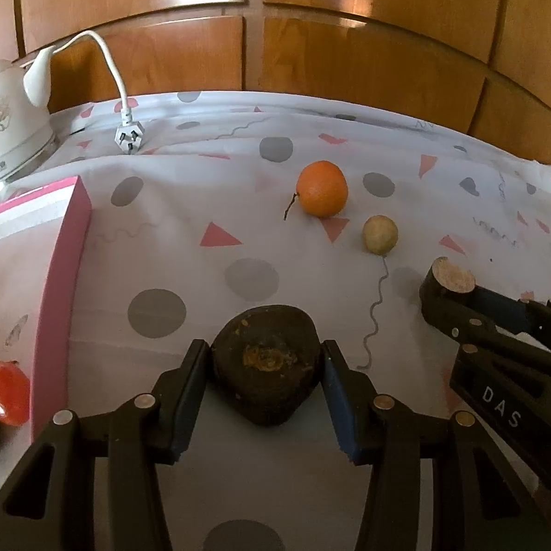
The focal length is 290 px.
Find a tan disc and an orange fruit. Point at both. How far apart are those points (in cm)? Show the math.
Tan disc: pixel (456, 280), depth ~ 14.5 cm
Orange fruit: pixel (320, 186), depth ~ 18.3 cm
Offset across the image ~ 10.2 cm
Depth offset = 18.3 - 14.5 = 3.8 cm
Straight-line distance = sqrt(offset across the image**2 + depth offset**2) = sqrt(10.2**2 + 3.8**2) = 10.9 cm
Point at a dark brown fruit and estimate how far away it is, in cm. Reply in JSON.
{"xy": [266, 351], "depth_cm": 10.6}
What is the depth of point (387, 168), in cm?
25.1
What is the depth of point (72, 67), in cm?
27.6
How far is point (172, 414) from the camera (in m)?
0.073
